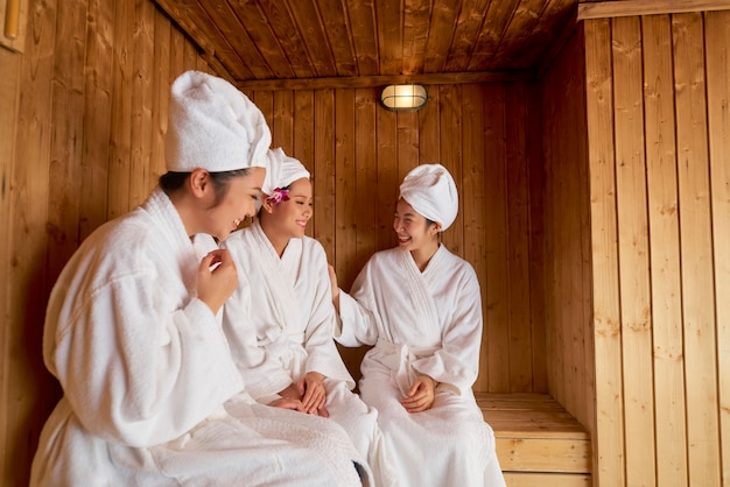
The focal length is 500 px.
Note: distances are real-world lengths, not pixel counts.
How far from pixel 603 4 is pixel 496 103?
77cm

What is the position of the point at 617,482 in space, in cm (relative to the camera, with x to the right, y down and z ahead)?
(102, 97, 201)

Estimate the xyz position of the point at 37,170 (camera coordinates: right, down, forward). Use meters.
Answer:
(-0.87, -0.19, 1.33)

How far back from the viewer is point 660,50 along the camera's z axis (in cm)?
206

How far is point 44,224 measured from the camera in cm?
136

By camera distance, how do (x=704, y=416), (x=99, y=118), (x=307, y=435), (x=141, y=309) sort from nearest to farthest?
1. (x=141, y=309)
2. (x=307, y=435)
3. (x=99, y=118)
4. (x=704, y=416)

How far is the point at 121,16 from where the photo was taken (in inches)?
69.4

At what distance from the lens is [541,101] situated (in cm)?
270

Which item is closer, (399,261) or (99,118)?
(99,118)

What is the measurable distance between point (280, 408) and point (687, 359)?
1.61 meters

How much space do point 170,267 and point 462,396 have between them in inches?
51.8

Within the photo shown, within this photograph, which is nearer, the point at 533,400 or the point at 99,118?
the point at 99,118

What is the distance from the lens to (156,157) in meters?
2.03

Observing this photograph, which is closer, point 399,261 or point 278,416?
point 278,416

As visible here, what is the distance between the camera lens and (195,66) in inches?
93.4

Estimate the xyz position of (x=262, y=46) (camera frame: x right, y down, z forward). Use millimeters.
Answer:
(-493, -955, 2402)

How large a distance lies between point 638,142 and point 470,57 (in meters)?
0.94

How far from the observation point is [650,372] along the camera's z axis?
6.57 ft

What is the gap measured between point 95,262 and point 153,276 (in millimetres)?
130

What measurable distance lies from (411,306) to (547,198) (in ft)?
3.12

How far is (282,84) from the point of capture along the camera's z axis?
2.79 m

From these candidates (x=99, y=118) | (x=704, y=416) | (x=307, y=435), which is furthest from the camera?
(x=704, y=416)

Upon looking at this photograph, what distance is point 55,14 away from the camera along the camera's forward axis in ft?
4.59
